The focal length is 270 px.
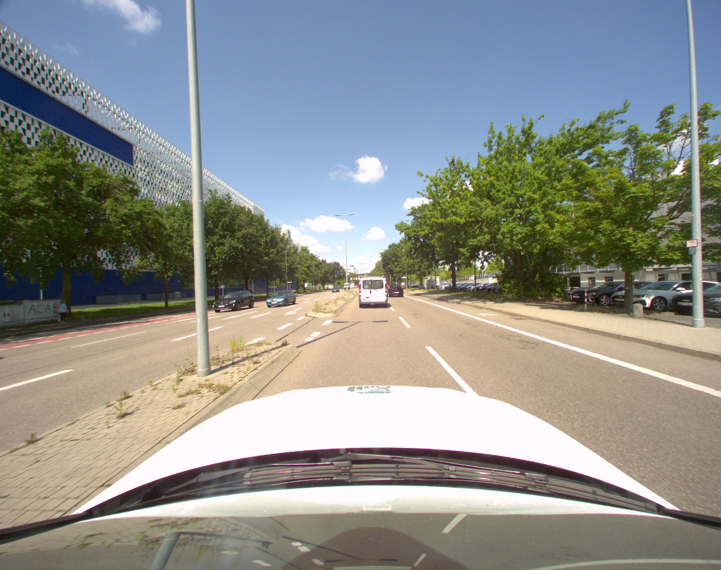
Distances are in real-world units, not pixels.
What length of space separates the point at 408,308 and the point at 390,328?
7.25m

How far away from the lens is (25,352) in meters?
8.54

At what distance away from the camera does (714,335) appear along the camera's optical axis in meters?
6.46

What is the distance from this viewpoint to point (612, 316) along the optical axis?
9958 mm

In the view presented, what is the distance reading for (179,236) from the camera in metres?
29.0

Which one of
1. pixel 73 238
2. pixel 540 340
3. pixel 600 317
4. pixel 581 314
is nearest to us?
pixel 540 340

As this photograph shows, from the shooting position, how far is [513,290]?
63.1 ft

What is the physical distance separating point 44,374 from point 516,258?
916 inches

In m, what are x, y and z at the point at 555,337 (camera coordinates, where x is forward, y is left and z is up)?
(7.47, -5.26, -1.47)

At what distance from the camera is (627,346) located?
6368 mm

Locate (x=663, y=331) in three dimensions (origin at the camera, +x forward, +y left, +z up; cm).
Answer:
(713, -788, -126)

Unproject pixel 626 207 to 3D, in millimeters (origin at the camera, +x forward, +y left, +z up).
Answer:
(9511, -9191, 2638)

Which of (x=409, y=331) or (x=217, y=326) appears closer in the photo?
(x=409, y=331)

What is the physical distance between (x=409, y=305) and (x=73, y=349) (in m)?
16.1

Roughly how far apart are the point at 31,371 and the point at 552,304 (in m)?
20.6

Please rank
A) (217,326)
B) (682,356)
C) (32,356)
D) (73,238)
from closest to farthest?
(682,356)
(32,356)
(217,326)
(73,238)

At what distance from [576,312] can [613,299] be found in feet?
13.0

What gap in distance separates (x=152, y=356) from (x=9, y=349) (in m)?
7.42

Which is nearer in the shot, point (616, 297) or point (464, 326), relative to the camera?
point (464, 326)

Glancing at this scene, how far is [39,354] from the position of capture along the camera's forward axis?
7.92 meters

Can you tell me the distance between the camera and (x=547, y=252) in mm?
19408

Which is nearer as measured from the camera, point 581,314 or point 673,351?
point 673,351

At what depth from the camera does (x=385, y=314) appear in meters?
13.6
